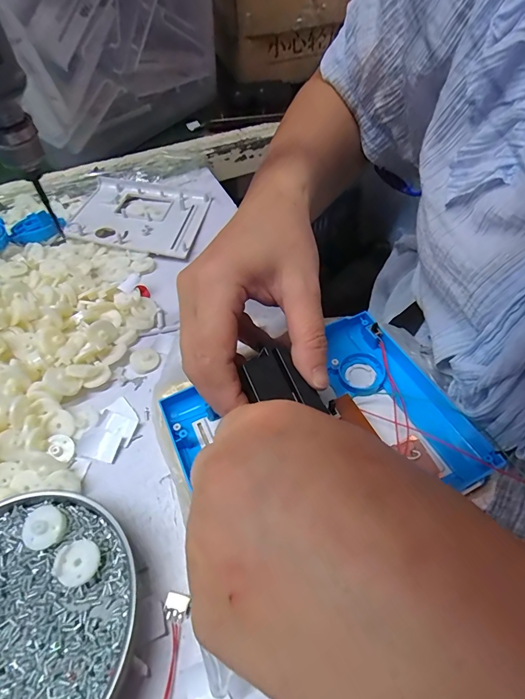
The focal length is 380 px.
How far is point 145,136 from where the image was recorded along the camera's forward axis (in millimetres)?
563

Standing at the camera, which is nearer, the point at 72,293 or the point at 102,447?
the point at 102,447

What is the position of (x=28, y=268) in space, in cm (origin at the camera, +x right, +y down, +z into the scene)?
(-22.6, -7.9, 36.7)

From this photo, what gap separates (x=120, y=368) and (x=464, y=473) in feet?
0.845

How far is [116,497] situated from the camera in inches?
9.88

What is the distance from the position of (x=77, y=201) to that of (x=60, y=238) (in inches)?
2.90

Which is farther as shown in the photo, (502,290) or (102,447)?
(102,447)

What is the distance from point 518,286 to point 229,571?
0.194 meters

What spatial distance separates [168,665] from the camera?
198 mm

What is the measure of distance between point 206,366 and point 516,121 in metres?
0.200

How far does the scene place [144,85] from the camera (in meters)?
0.521

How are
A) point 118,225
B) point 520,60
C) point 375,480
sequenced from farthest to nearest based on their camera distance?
point 118,225
point 520,60
point 375,480

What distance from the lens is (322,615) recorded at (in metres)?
0.087

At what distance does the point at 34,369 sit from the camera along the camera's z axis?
0.973 feet

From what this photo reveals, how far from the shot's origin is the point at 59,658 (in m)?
0.191

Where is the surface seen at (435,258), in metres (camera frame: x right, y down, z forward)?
(0.112, -0.059, 0.245)

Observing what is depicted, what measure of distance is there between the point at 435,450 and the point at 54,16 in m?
0.563

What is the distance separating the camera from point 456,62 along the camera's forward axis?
211mm

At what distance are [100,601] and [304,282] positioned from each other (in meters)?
0.209

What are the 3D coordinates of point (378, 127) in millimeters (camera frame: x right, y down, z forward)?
(98, -189, 321)

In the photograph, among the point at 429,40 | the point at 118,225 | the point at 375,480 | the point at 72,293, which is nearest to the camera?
the point at 375,480

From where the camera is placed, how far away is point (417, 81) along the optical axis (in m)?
0.246

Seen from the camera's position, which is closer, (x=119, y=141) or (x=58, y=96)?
(x=58, y=96)
